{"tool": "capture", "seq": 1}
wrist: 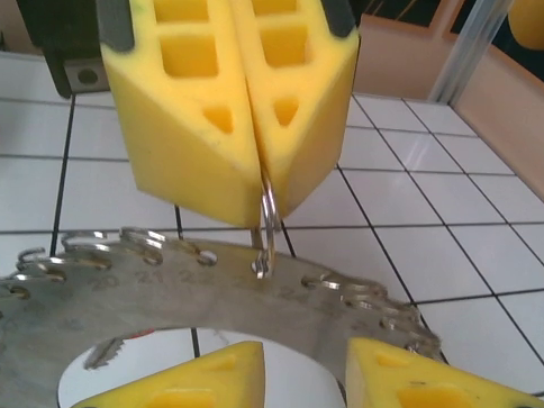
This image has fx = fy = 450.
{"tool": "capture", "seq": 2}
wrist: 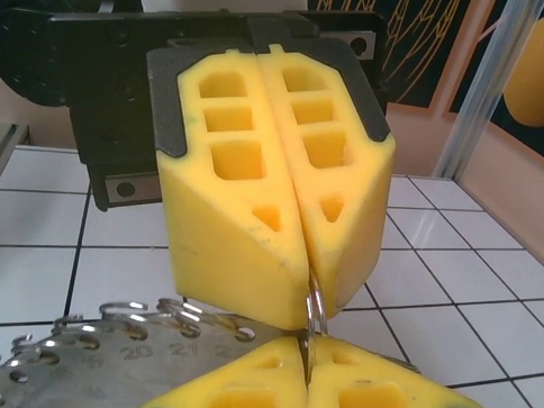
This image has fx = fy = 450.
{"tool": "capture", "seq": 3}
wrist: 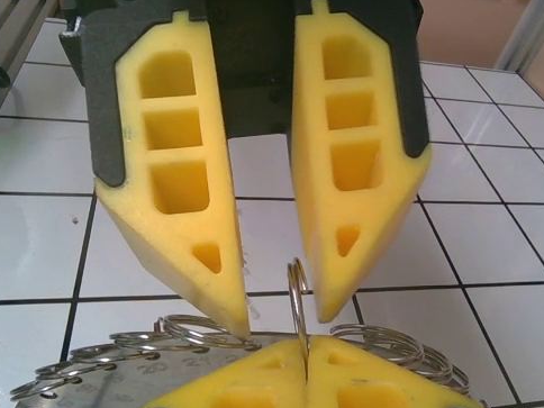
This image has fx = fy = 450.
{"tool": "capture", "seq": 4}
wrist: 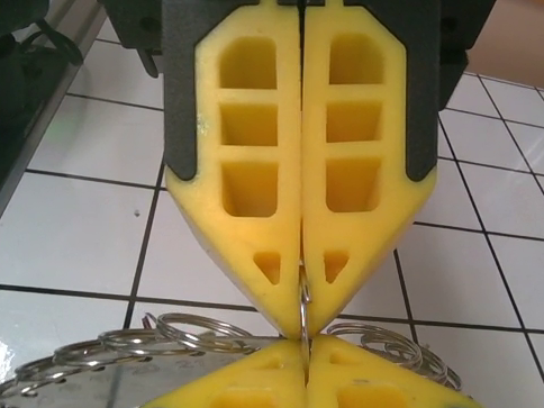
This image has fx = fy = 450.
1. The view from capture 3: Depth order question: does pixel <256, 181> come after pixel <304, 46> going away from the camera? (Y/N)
Y.
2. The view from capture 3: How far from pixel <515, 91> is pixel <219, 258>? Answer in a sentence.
Measured in 3D, the distance from pixel <219, 258> to pixel <515, 91> is 0.706 m.
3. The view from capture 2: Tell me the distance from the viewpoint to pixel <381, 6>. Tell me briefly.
The z-distance from the camera to pixel <381, 6> is 0.660 m.
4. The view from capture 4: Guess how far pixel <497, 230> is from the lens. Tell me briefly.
The camera depth at pixel <497, 230> is 0.414 m.
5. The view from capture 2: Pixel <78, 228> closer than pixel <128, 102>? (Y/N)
N.
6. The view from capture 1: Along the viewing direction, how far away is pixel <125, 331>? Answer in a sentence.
The estimated depth of pixel <125, 331> from the camera is 0.107 m.
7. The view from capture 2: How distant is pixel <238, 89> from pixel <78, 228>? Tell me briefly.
As the crow flies, pixel <78, 228> to pixel <238, 89> is 0.427 m.
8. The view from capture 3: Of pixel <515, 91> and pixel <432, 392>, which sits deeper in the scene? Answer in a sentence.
In terms of distance to the camera, between pixel <515, 91> and pixel <432, 392> the larger belongs to pixel <515, 91>.
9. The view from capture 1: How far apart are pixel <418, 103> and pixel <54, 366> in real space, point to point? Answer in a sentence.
The vector from pixel <418, 103> to pixel <54, 366> has a length of 0.741 m.
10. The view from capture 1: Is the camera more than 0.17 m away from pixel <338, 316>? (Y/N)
N.
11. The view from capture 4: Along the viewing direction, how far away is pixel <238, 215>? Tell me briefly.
Pixel <238, 215> is at a depth of 0.098 m.
